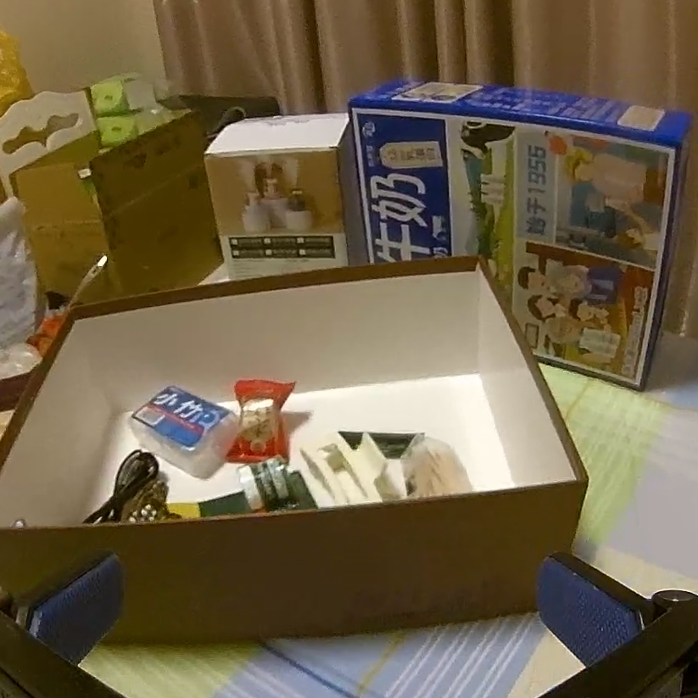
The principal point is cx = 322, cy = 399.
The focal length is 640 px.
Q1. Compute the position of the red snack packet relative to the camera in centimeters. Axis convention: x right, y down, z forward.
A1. -5.3, 1.4, 49.2

